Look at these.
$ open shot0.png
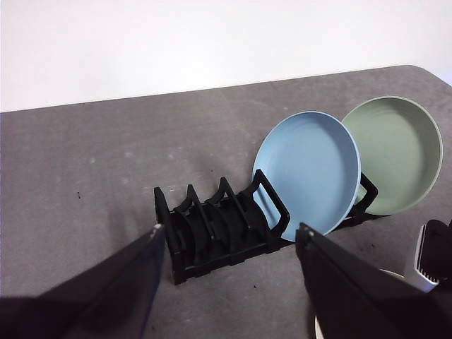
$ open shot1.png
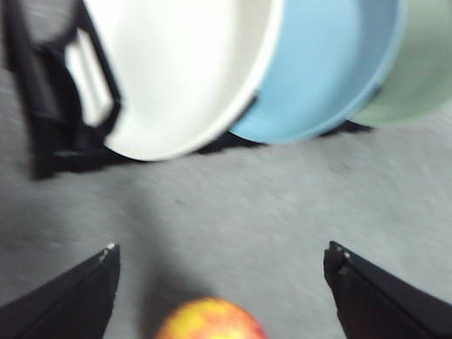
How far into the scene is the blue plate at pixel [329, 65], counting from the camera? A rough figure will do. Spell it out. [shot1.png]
Thirty-five centimetres
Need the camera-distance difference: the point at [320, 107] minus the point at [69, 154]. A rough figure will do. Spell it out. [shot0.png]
Twenty-one centimetres
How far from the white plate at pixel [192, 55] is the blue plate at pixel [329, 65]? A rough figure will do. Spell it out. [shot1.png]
Twelve centimetres
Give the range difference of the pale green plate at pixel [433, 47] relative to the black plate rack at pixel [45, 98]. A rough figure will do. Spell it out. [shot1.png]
Nineteen centimetres
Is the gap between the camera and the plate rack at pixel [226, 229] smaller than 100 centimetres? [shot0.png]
Yes
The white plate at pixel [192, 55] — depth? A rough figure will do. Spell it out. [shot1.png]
Thirty-one centimetres
